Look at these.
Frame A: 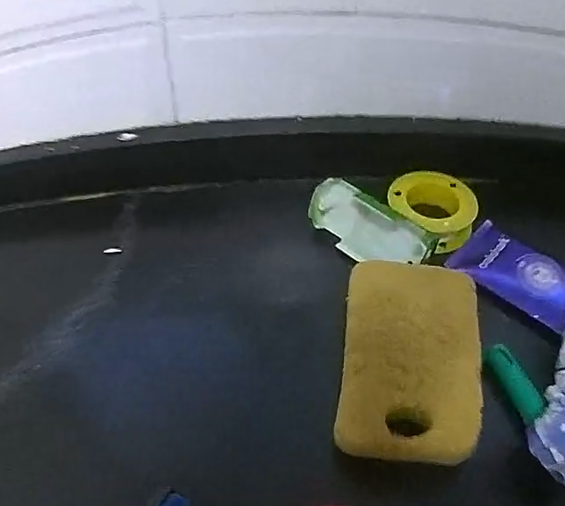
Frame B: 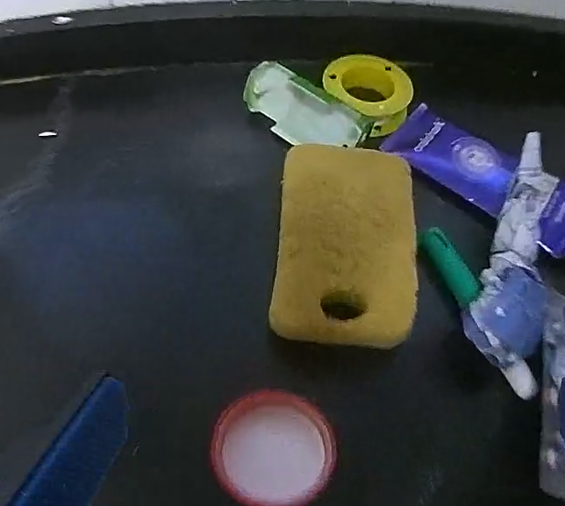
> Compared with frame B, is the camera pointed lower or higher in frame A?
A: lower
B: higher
B: higher
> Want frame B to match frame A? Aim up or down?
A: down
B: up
B: up
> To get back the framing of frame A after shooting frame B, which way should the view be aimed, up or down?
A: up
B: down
A: up
